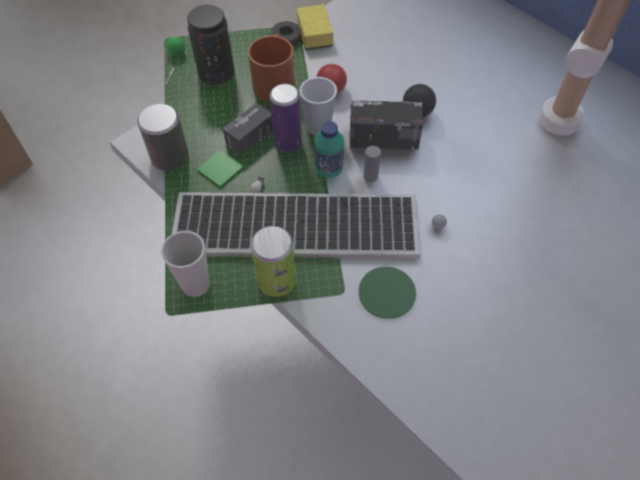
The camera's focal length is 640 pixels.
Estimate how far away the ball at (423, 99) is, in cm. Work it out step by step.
Actual size: about 6.4 cm
Opposite edges: (408, 88), (434, 108)
Size in pixels = sqrt((434 - 408)^2 + (108 - 88)^2) = 33 px
Depth = focal length * actual size / size in pixels = 640 * 6.4 / 33 = 124.1 cm
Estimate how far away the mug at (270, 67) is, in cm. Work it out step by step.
Actual size: about 8.4 cm
Opposite edges: (250, 70), (293, 65)
Size in pixels = sqrt((293 - 250)^2 + (70 - 65)^2) = 43 px
Depth = focal length * actual size / size in pixels = 640 * 8.4 / 43 = 125.0 cm
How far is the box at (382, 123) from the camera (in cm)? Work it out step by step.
Actual size: about 13.5 cm
Opposite edges: (350, 123), (422, 125)
Size in pixels = sqrt((422 - 350)^2 + (125 - 123)^2) = 72 px
Depth = focal length * actual size / size in pixels = 640 * 13.5 / 72 = 120.0 cm
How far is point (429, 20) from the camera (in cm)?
145.1
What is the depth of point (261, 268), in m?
1.003
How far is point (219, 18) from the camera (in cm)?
123.6
